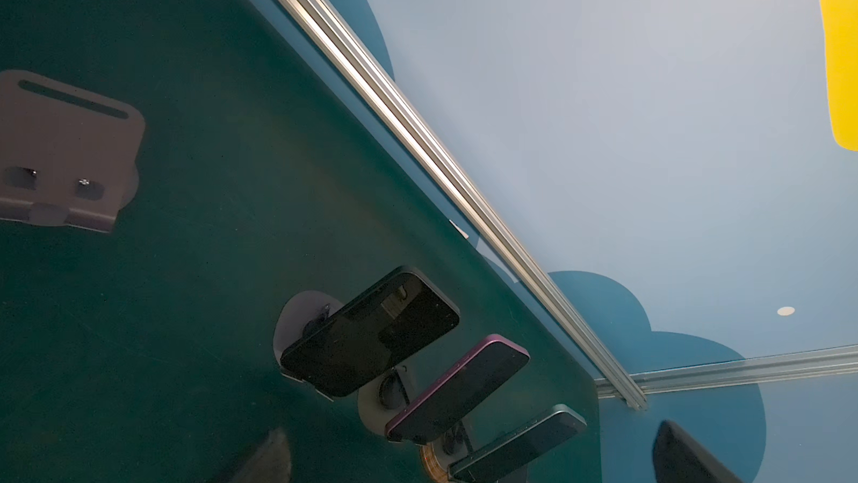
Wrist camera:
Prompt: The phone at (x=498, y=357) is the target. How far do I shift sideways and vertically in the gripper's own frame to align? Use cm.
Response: right: 2.8 cm / down: 15.6 cm

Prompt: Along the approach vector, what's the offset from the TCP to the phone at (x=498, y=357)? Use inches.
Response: approx. 7.3 in

